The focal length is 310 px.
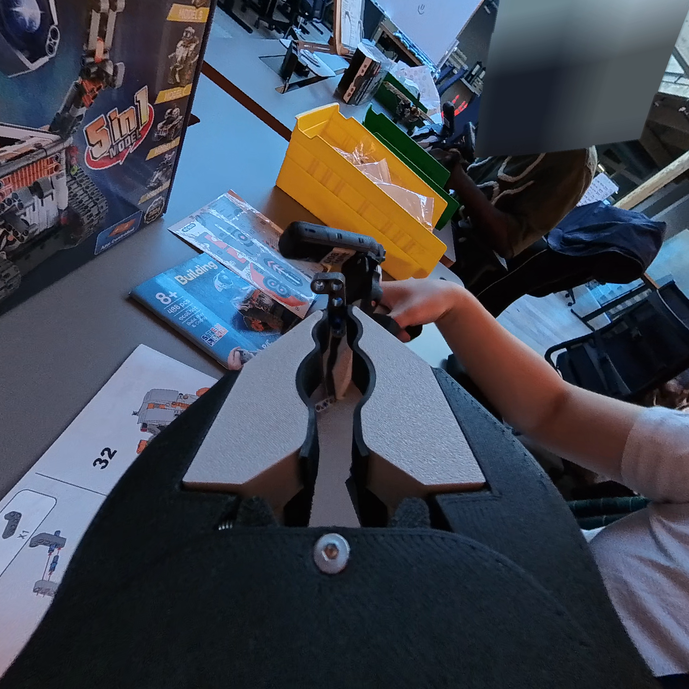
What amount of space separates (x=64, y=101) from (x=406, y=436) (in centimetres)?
21.8

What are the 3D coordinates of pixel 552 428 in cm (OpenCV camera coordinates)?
(26.8, 10.7, 40.3)

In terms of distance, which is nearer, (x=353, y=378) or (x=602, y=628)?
(x=602, y=628)

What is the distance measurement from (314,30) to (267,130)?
5.32m

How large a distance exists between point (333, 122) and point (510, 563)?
0.68m

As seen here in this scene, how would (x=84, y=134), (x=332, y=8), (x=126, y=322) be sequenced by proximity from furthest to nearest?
(x=332, y=8)
(x=126, y=322)
(x=84, y=134)

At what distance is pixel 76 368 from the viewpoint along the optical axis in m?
0.21

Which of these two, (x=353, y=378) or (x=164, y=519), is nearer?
(x=164, y=519)

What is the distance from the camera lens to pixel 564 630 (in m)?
0.04

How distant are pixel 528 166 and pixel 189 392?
3.848 ft

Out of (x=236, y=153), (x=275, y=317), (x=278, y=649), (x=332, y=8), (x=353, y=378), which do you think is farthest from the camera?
(x=332, y=8)

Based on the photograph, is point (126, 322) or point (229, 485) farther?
point (126, 322)

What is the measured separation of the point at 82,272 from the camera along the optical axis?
0.24m

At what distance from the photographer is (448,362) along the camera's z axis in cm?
47.8

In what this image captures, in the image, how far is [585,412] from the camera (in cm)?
38.6

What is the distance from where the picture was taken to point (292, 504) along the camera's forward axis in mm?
241

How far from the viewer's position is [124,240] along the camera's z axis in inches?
11.01

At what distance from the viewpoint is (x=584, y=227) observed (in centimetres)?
114.0

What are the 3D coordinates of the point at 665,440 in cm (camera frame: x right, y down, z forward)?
(34.4, 10.3, 33.8)

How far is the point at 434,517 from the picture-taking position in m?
0.06

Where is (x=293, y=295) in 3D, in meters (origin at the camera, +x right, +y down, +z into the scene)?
(-0.062, -0.058, 0.365)

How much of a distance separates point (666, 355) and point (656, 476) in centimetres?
135.3

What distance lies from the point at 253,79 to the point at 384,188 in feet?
1.47
